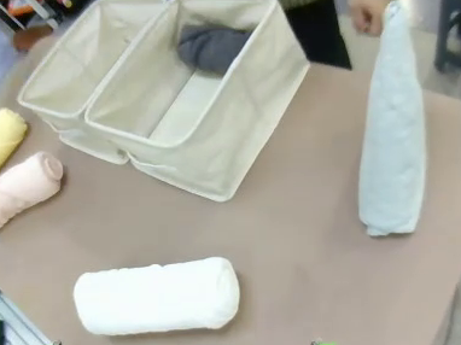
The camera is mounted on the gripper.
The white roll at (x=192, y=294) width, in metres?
0.08 metres
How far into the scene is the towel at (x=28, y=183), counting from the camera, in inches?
30 inches
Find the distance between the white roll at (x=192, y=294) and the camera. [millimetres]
508 millimetres
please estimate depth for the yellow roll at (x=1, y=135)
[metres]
0.90 metres
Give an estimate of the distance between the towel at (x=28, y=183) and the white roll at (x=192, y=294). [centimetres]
43 centimetres
